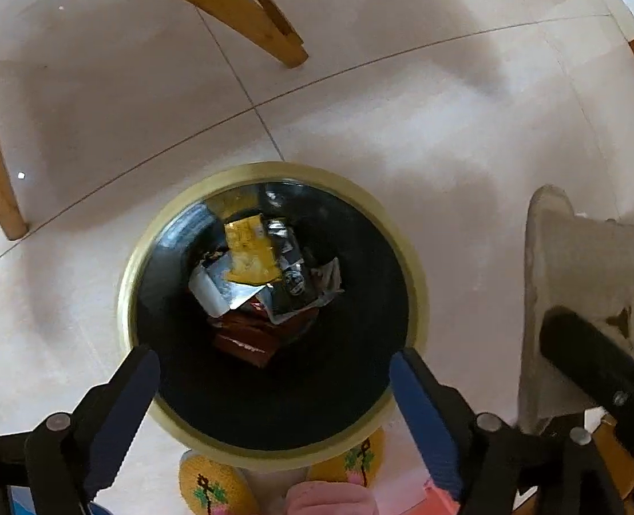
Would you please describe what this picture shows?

A top-down view shows a gripper around a round black bin with a gold-coloured rim, holding a few crumpled wrappers, on a pale tiled floor with yellow slippers just below it.

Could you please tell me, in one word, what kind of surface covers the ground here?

Tile

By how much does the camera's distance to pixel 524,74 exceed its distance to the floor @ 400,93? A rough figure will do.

The gap is 0.09 metres.

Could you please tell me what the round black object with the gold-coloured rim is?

A trash bin

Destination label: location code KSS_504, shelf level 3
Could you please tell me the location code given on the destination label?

The location code is KSS_504.

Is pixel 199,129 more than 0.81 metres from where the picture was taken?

No

